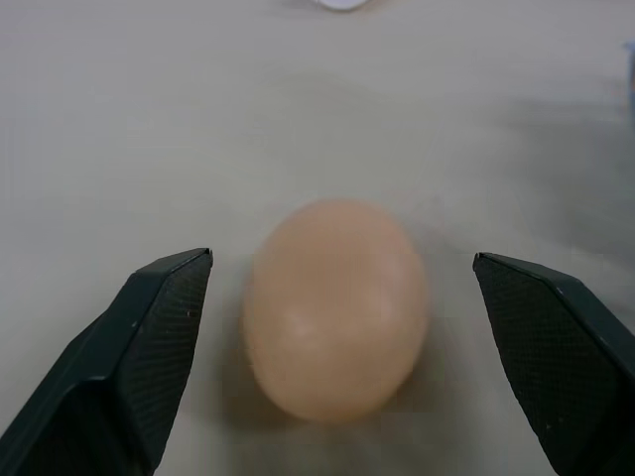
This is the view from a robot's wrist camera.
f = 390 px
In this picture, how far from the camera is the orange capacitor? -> I can't see the orange capacitor here.
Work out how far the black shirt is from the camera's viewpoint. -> I can't answer that: there isn't a black shirt in the photo.
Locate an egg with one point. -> 336,306
